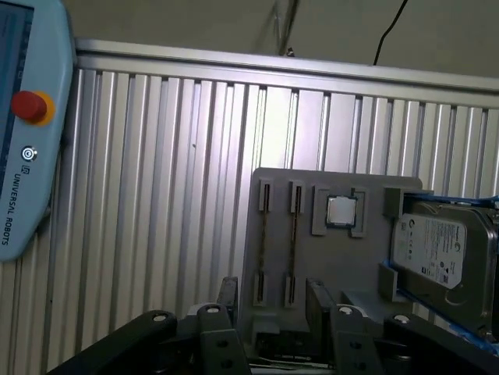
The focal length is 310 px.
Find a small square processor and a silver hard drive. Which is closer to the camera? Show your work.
Small square processor: pixel (341, 212), depth ≈ 35.9 cm
Silver hard drive: pixel (440, 250), depth ≈ 27.9 cm
Comparison: 27.9 < 35.9
Closer to the camera: silver hard drive
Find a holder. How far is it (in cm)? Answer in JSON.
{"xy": [351, 266], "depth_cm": 37.2}
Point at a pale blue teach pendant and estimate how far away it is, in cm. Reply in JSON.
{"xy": [23, 117], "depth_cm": 31.2}
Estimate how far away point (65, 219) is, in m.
0.370
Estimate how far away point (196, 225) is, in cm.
37.5
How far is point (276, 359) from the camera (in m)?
0.302
